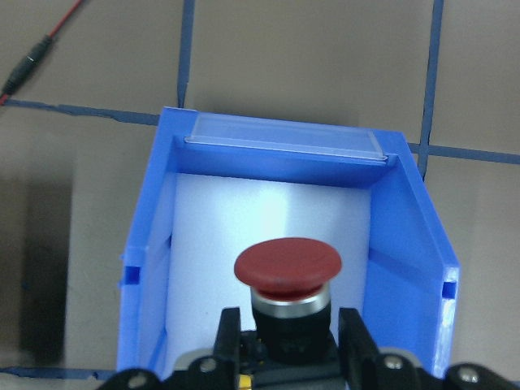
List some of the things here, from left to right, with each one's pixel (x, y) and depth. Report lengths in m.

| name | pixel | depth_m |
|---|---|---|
| red black cable | [28, 63] | 0.324 |
| blue plastic bin | [205, 172] | 0.318 |

